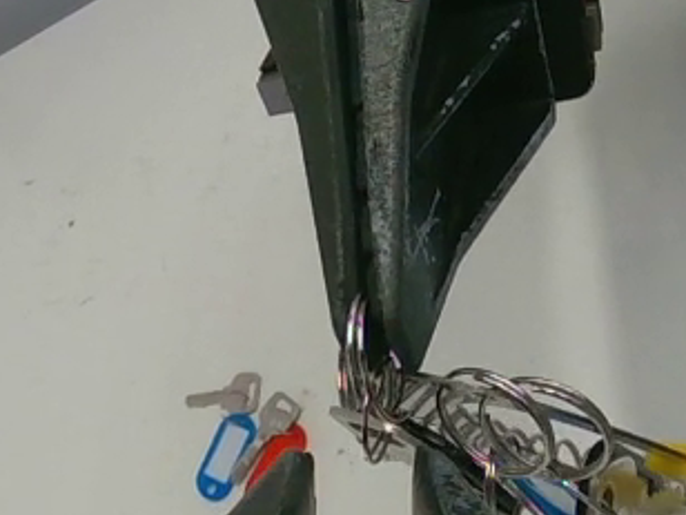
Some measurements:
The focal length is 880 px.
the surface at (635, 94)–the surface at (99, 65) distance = 440 mm
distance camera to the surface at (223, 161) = 572 mm
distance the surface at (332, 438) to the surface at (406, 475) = 48 mm
